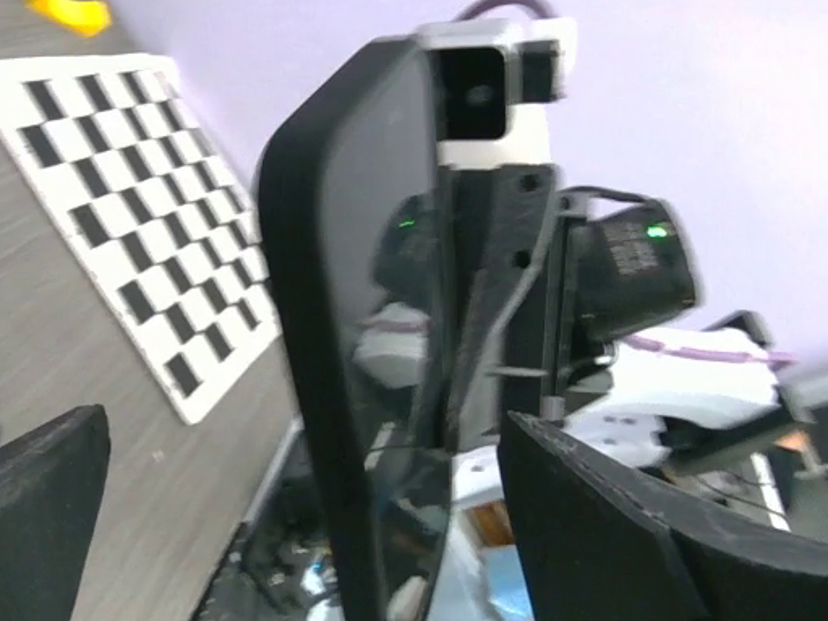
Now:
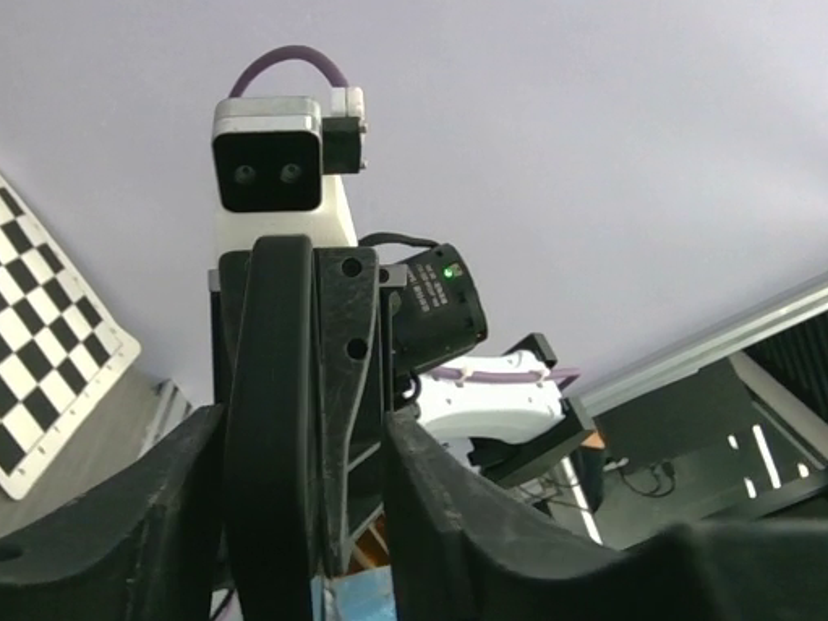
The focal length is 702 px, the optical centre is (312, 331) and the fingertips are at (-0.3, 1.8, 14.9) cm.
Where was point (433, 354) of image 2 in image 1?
[632, 319]
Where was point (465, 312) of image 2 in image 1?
[672, 275]
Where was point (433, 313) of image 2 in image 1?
[634, 276]
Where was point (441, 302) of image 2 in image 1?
[644, 264]
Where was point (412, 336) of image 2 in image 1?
[610, 300]
